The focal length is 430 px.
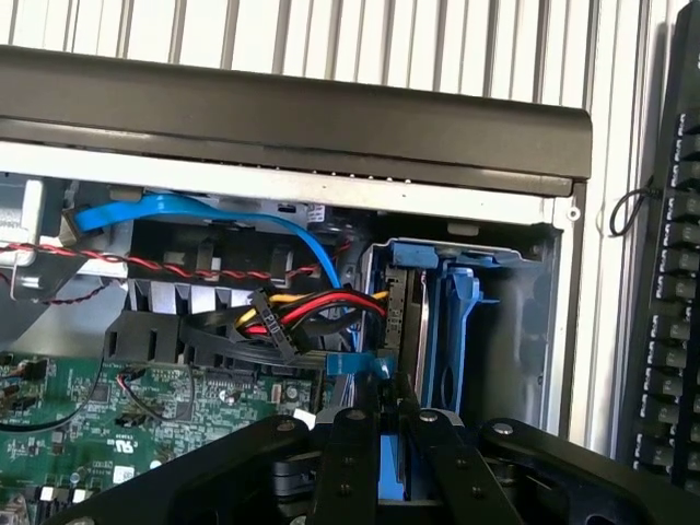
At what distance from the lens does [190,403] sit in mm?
294

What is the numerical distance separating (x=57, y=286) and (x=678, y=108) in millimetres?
405

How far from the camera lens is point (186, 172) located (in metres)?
0.152

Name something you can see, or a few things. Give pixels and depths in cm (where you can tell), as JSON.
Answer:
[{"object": "disk", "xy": [407, 328], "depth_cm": 17.1}, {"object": "blue ribbon-like data cable", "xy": [218, 213]}]

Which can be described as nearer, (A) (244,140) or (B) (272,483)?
(B) (272,483)

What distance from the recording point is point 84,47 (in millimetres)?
327

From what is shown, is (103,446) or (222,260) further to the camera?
(103,446)

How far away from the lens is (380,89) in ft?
0.522

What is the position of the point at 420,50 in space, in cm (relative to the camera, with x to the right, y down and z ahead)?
(5.5, -16.9, 33.5)

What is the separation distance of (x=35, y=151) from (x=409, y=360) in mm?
157

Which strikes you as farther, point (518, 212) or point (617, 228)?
point (617, 228)

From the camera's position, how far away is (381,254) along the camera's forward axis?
0.175 metres

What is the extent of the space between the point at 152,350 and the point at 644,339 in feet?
1.082

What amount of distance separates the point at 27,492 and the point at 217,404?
14.0cm

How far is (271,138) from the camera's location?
152mm

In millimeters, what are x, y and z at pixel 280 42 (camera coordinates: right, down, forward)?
(-54, -175, 331)

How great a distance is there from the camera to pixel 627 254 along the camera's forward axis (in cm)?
33.3

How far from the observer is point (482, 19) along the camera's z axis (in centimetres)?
33.5
